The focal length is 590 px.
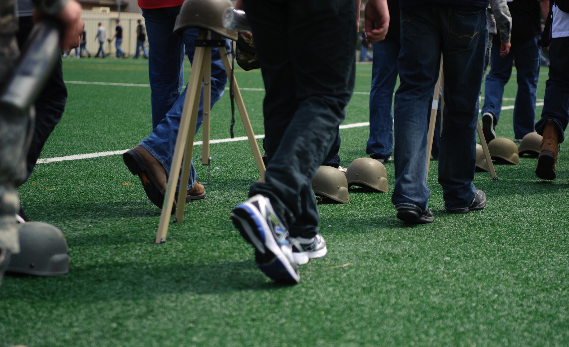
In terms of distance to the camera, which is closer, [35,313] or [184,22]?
[35,313]

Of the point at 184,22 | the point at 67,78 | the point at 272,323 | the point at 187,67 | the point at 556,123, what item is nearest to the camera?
the point at 272,323

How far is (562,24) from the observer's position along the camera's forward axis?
4.25m

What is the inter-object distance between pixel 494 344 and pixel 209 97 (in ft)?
5.53

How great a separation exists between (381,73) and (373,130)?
49 centimetres

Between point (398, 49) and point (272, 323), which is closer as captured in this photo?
point (272, 323)

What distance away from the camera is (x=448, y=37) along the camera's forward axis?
3.00m

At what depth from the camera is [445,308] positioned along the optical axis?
1.93 metres

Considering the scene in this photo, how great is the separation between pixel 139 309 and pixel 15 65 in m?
0.83

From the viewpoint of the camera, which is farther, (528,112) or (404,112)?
(528,112)

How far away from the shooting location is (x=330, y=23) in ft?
6.72

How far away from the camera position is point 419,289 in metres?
2.10

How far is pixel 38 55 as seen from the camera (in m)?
1.33

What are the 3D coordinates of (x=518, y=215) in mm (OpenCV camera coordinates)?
(1316, 235, 3314)

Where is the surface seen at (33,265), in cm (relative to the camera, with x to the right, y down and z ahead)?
(-89, 33, 209)

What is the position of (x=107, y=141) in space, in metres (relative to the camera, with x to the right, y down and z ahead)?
(-1.67, -0.30, 5.56)

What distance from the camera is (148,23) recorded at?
3.38 metres

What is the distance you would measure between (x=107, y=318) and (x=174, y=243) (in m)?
0.82

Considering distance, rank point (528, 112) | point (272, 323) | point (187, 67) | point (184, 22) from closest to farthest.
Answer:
point (272, 323)
point (184, 22)
point (528, 112)
point (187, 67)

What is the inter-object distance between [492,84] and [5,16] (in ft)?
19.5

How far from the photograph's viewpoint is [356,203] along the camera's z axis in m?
3.55

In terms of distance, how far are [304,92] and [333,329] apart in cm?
85

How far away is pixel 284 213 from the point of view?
1.96 m
